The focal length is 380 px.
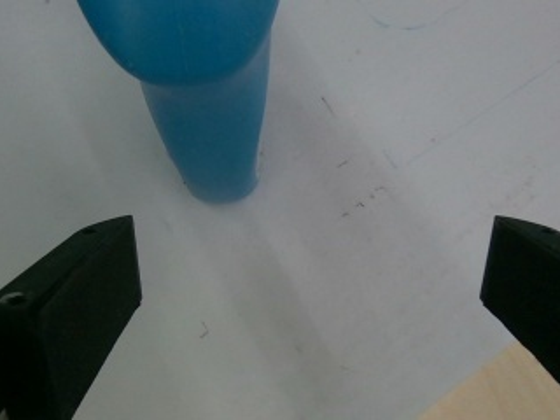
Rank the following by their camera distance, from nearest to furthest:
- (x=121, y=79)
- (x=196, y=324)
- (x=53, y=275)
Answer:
(x=53, y=275) → (x=196, y=324) → (x=121, y=79)

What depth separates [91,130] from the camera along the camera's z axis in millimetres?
230

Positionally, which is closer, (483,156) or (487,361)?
(487,361)

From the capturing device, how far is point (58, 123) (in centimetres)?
22.9

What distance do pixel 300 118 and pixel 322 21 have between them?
73 mm

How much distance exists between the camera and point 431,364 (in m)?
0.218

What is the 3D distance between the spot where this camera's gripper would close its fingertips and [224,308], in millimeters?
121

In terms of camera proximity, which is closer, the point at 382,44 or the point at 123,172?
the point at 123,172

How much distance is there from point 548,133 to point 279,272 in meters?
0.203

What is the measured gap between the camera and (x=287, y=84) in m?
0.246

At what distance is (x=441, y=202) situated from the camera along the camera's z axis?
238 mm

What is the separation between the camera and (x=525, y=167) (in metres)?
0.248

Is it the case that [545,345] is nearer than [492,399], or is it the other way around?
[545,345]

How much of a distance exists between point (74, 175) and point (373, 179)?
0.181 m

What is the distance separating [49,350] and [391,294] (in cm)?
19.5

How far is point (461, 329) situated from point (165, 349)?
17.0 centimetres

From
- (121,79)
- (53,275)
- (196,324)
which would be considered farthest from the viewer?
(121,79)

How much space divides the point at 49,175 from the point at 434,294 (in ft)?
0.784

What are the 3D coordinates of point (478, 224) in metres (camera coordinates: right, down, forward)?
(0.124, 0.009, 0.237)

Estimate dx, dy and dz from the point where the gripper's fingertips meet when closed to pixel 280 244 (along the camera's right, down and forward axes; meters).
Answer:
(-0.007, 0.014, 0.113)

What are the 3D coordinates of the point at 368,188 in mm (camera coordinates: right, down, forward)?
(55, -14, 236)

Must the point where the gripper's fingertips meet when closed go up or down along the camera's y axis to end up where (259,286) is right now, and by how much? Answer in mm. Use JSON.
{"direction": "down", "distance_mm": 37}

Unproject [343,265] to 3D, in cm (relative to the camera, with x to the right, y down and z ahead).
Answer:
(3.8, 3.3, 22.6)

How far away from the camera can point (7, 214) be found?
0.216 metres

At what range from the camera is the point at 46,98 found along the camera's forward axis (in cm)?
23.1

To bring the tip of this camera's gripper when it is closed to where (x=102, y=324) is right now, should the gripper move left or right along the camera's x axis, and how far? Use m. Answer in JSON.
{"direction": "left", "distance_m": 0.044}

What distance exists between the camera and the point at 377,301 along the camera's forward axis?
8.77 inches
